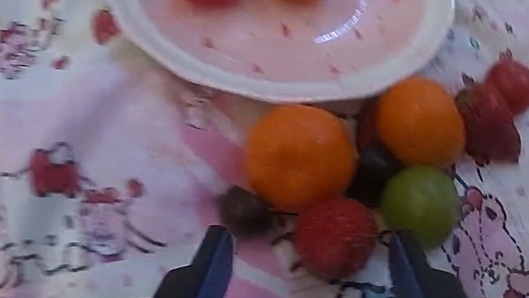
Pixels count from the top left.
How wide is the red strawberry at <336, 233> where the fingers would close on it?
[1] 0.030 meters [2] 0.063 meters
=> 1
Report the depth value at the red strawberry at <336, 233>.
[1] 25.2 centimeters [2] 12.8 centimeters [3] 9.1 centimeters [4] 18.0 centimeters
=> 2
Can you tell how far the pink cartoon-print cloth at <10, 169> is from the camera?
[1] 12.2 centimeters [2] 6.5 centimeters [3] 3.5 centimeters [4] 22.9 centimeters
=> 1
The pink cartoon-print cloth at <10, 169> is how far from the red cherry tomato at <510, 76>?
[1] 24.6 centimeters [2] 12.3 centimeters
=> 1
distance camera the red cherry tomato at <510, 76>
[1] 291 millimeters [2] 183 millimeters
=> 2
